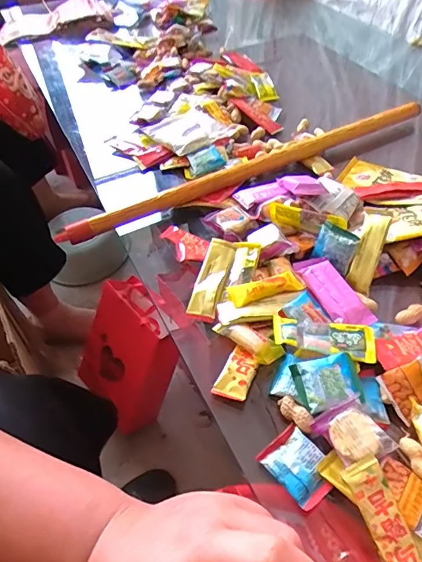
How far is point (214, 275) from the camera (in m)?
0.497
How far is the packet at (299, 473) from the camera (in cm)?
36.8
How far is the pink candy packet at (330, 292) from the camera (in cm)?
47.4
